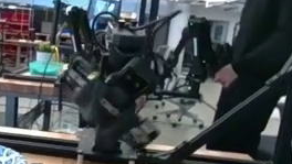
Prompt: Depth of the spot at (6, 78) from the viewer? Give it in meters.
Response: 1.791 m

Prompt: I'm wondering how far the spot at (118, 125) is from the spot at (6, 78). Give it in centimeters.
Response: 125.3 cm

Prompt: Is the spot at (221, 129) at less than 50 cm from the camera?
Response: no

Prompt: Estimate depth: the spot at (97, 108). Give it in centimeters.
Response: 72.1 cm

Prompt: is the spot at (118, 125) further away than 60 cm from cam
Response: yes

